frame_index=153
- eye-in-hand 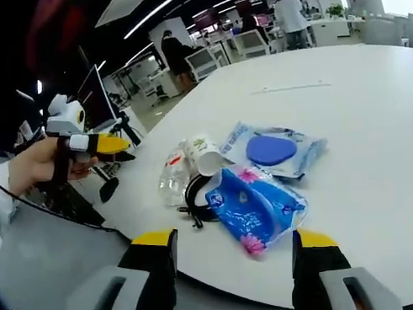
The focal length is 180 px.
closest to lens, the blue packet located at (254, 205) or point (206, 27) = the blue packet located at (254, 205)
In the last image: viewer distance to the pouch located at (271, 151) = 32.4 centimetres
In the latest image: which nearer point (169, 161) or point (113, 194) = point (169, 161)
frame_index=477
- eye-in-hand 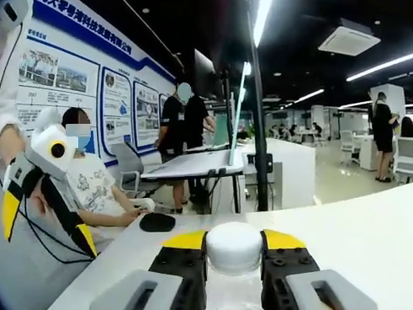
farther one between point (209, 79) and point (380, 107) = point (380, 107)
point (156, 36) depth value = 259.4 centimetres
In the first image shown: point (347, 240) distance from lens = 15.1 centimetres
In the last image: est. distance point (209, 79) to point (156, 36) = 217.6 centimetres
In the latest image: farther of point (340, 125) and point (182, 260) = point (340, 125)
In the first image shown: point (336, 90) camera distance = 38.2 centimetres
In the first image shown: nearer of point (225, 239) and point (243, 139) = point (225, 239)
